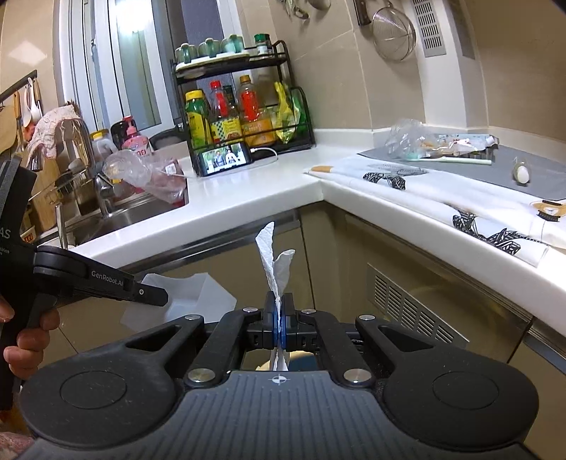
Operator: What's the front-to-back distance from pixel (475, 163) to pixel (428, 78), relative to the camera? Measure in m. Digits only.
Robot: 0.167
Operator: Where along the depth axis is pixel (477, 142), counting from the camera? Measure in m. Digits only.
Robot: 0.429
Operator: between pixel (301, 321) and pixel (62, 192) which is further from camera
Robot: pixel (62, 192)
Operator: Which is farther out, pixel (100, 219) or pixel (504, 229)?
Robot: pixel (100, 219)
